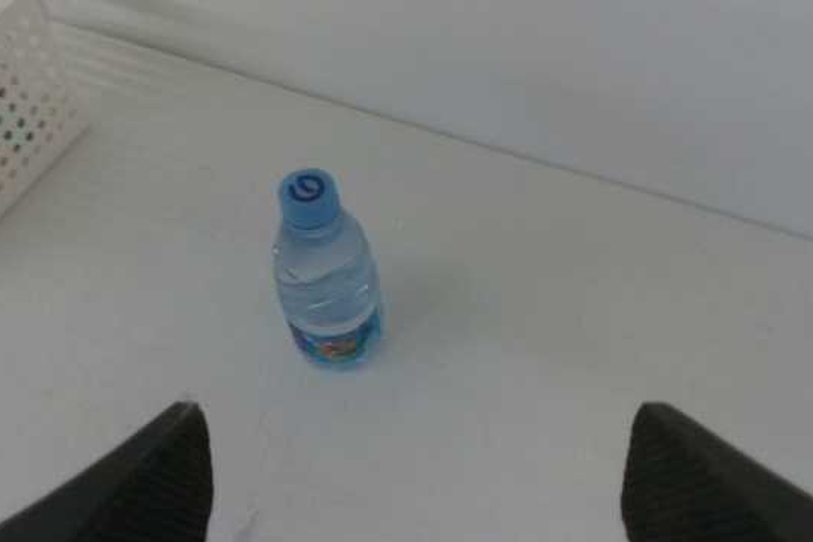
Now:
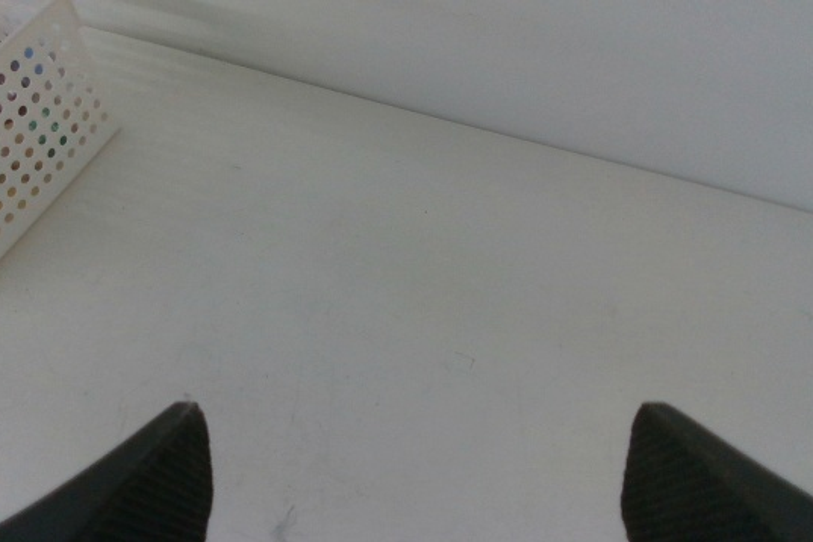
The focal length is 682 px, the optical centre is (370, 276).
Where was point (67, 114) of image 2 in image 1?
[34, 110]
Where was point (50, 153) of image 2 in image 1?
[16, 149]
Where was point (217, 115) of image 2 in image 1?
[189, 115]
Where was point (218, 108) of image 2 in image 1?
[190, 108]
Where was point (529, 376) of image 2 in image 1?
[496, 382]
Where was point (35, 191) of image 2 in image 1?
[0, 187]
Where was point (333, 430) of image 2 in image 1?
[301, 434]
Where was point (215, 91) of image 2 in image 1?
[188, 91]
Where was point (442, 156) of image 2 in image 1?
[415, 162]
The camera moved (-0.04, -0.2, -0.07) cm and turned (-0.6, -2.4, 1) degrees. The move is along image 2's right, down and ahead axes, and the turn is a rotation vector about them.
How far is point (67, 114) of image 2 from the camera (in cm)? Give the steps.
Same point in image 1: (34, 110)
Lens distortion: small
Corrected for the turn = (34, 110) rotated by (0.6, 2.4, -1) degrees = (65, 111)
Parallax in y = 111 − 114 = -3 px, too small to triangulate
Estimated depth ≈ 58.1 cm
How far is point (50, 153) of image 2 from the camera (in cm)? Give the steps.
Same point in image 1: (16, 149)
Lens distortion: small
Corrected for the turn = (16, 149) rotated by (0.6, 2.4, -1) degrees = (49, 150)
Parallax in y = 150 − 153 = -3 px, too small to triangulate
Estimated depth ≈ 58.0 cm
